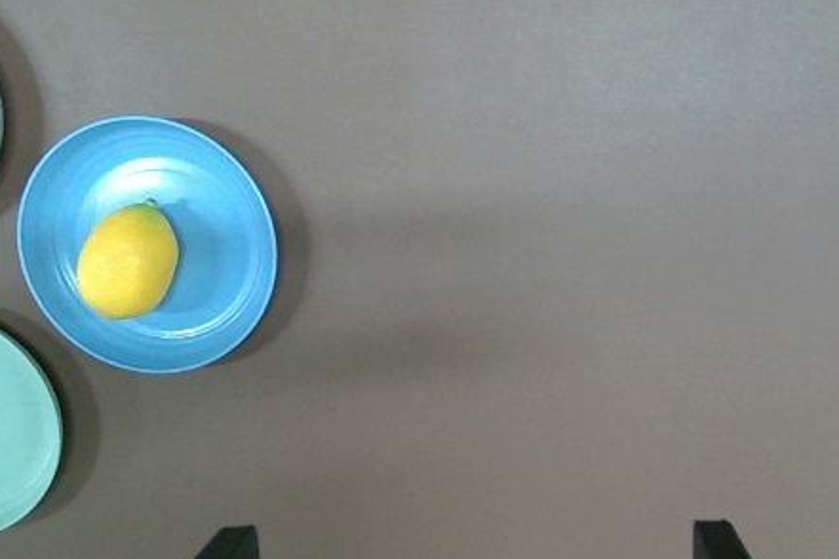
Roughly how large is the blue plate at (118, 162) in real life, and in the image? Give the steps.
True span ≈ 20.0 cm
Opposite edges: (52, 149), (243, 340)
Span in the image = sqrt((243 - 52)^2 + (340 - 149)^2) = 270 px
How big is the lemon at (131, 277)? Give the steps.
True span ≈ 7.6 cm
Opposite edges: (112, 213), (143, 314)
Span in the image = sqrt((143 - 112)^2 + (314 - 213)^2) = 106 px
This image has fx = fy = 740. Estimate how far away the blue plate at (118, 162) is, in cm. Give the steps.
Distance = focal length * true span / span in the image = 740 * 20.0 / 270 = 54.8 cm
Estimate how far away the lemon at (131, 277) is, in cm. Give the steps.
Distance = focal length * true span / span in the image = 740 * 7.6 / 106 = 53.1 cm
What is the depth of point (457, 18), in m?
0.546
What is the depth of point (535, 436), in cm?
60.5
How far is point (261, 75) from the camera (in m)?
0.557
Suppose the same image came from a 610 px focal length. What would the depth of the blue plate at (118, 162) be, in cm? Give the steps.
Distance = focal length * true span / span in the image = 610 * 20.0 / 270 = 45.2 cm
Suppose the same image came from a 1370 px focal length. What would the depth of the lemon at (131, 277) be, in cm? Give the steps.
Distance = focal length * true span / span in the image = 1370 * 7.6 / 106 = 98.2 cm
